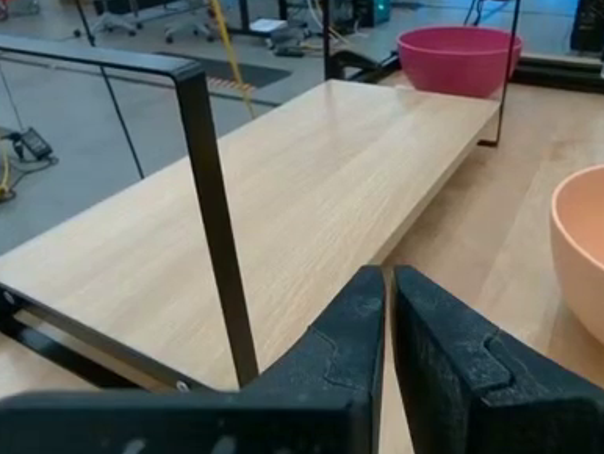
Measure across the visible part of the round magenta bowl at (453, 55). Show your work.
Real size ≈ 11.8 cm
Edge pixels: (400, 55), (505, 64)
Size in pixels = √((505 − 400)² + (64 − 55)²) = 105 px
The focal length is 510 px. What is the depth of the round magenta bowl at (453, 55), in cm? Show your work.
Depth = focal length × real size ÷ size in pixels = 510 × 11.8 ÷ 105 = 57.3 cm
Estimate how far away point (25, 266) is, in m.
0.293
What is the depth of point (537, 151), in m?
0.506
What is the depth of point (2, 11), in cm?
454.5
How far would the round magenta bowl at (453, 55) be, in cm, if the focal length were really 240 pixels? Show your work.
Depth = focal length × real size ÷ size in pixels = 240 × 11.8 ÷ 105 = 27.0 cm
